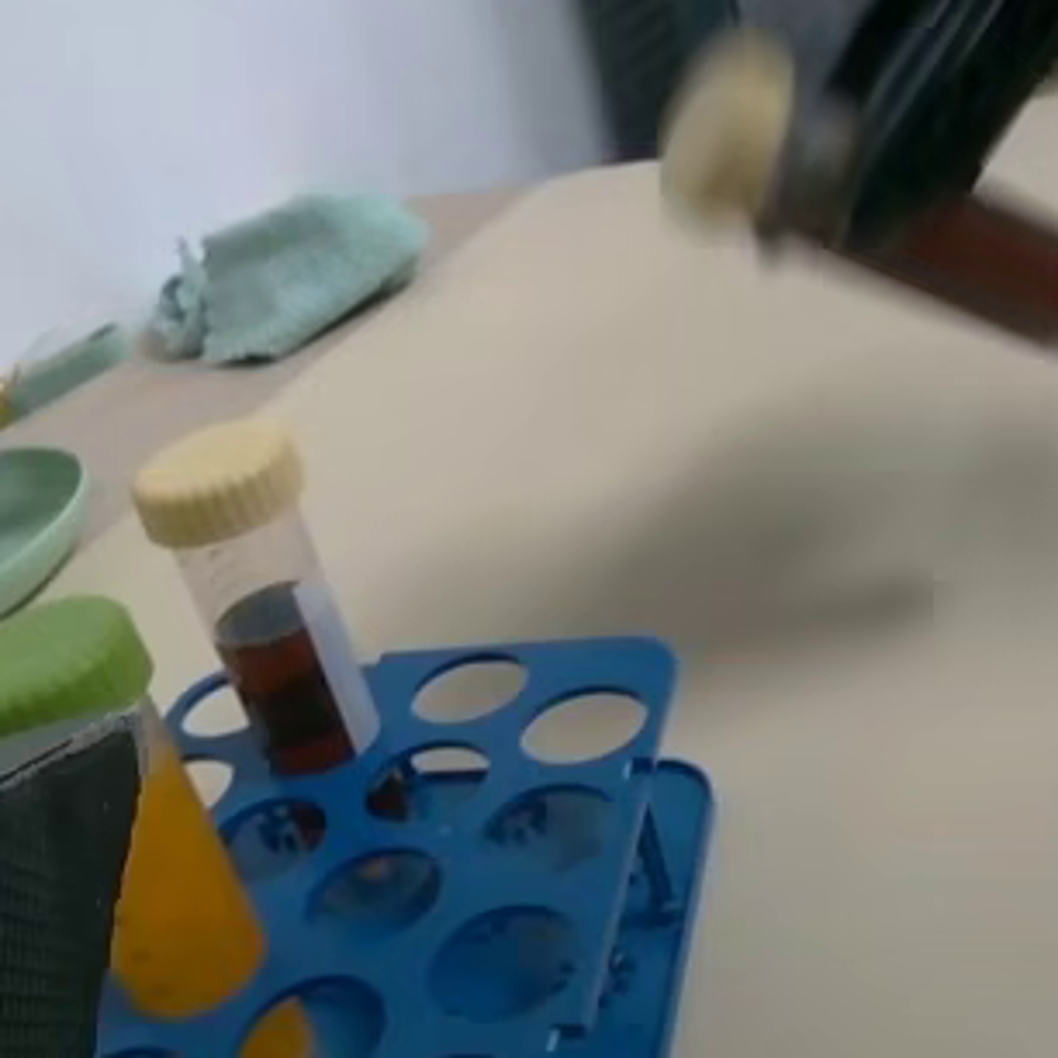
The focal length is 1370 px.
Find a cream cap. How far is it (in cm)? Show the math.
Location: (226, 478)
Edge pixels: (139, 517), (295, 451)
Apparent span = sqrt((295 - 139)^2 + (517 - 451)^2) = 169 px
Real span: about 3.3 cm
Distance = focal length * real span / apparent span = 1370 * 3.3 / 169 = 26.8 cm
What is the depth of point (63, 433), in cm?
74.7
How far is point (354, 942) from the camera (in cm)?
25.0
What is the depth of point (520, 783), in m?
0.28
